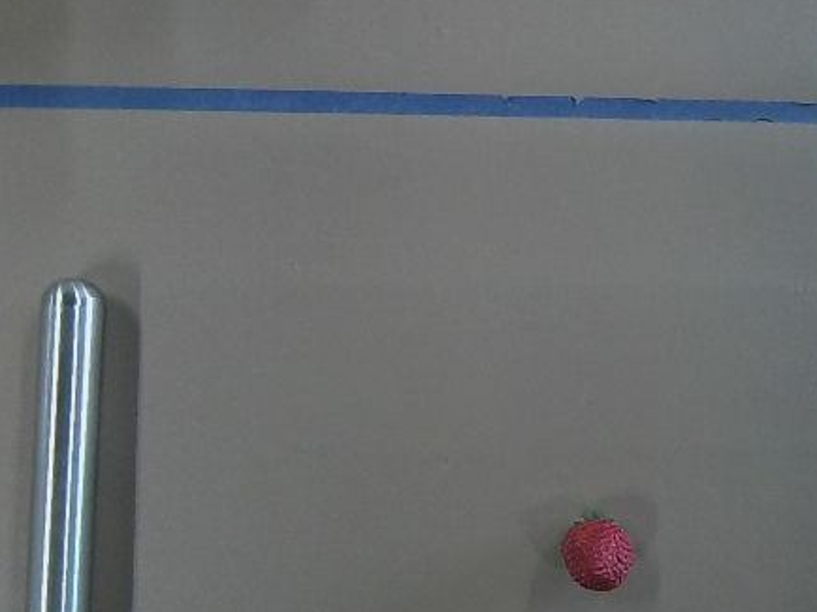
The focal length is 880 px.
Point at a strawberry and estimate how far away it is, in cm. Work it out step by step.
Position in the image: (597, 550)
Opposite edges: (571, 527), (623, 579)
Apparent span = sqrt((623 - 571)^2 + (579 - 527)^2) = 74 px
Physical span ≈ 3.0 cm
Distance from the camera = focal length * physical span / apparent span = 880 * 3.0 / 74 = 35.7 cm
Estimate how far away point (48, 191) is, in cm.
36.9
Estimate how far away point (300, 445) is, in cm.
37.9
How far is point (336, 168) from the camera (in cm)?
38.2
